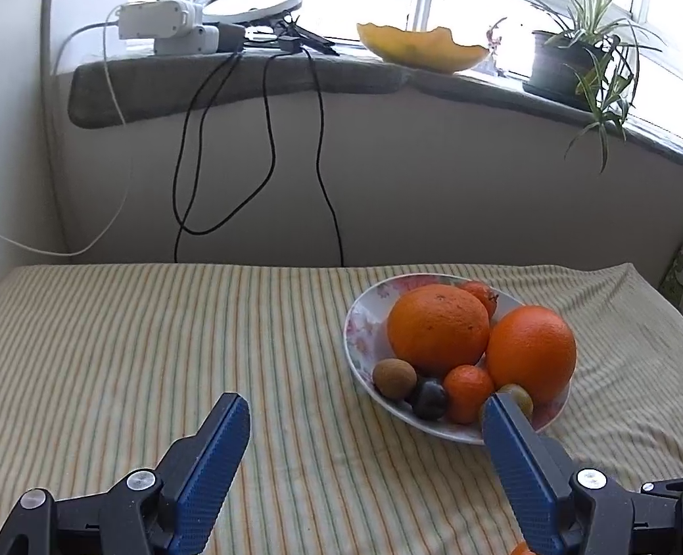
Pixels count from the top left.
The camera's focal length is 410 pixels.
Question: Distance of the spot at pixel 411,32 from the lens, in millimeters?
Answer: 424 millimeters

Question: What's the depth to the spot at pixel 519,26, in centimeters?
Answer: 106.9 centimeters

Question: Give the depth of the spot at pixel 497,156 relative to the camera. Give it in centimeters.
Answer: 52.0 centimeters

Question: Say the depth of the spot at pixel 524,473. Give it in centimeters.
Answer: 7.8 centimeters

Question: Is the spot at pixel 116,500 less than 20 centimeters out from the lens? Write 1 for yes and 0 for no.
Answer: 1

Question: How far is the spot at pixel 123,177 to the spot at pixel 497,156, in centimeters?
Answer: 50.6 centimeters

